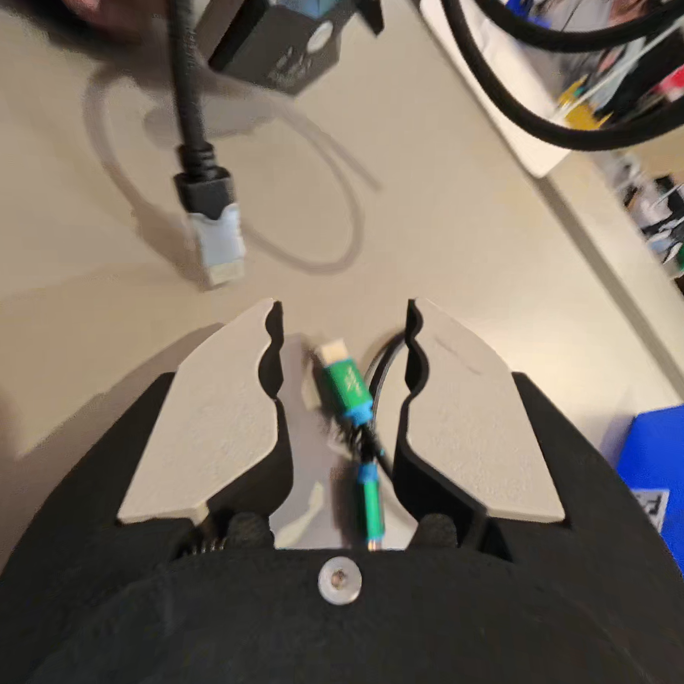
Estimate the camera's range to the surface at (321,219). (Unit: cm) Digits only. 22.7
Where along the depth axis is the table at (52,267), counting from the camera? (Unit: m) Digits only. 0.150
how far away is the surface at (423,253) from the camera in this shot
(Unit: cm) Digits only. 26.5
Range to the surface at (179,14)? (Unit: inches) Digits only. 4.0
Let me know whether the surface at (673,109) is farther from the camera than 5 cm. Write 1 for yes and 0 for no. 1
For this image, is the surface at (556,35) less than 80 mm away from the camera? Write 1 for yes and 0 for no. 0
